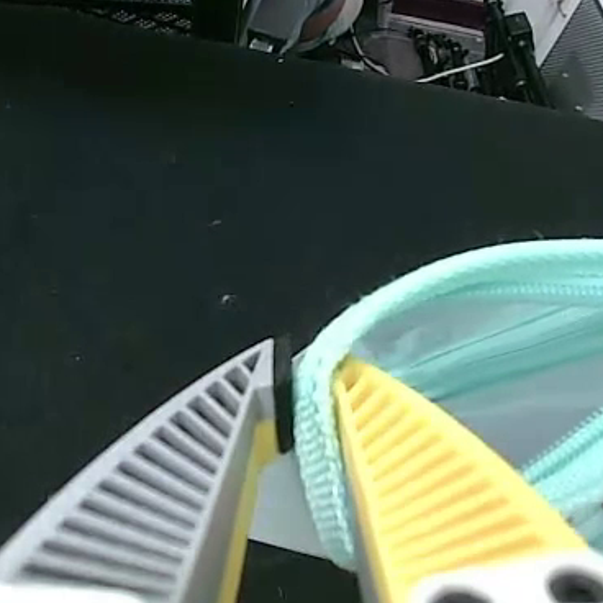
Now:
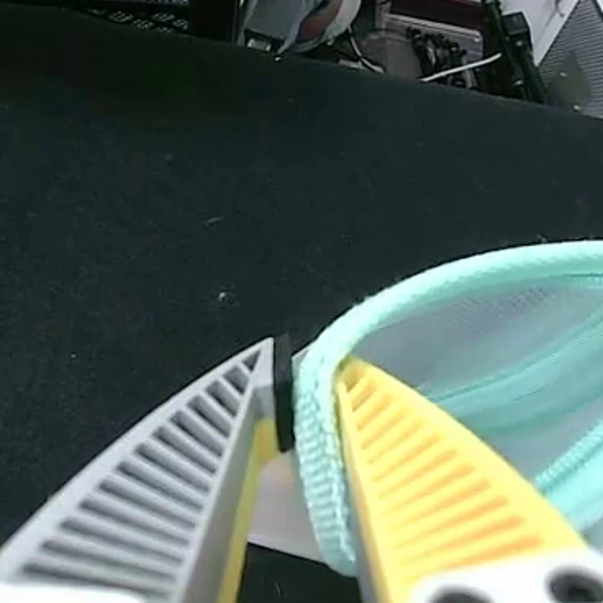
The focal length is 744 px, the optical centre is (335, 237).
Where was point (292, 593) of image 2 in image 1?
[293, 596]
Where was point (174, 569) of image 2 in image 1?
on the gripper
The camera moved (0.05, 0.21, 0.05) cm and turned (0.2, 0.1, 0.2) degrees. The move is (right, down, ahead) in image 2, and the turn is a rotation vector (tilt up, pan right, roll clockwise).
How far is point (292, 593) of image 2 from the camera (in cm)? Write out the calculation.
Match in image 1: (293, 596)
Lens distortion: small
Without the rotation = (293, 596) rotated by (-0.2, -0.1, -0.2) degrees = (293, 599)
Parallax in y = 599 − 593 = 6 px, too small to triangulate
Estimated depth ≈ 28.5 cm
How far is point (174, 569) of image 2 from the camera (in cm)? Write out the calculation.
Match in image 1: it moves with the camera, so can't triangulate
Estimated depth ≈ 8.4 cm
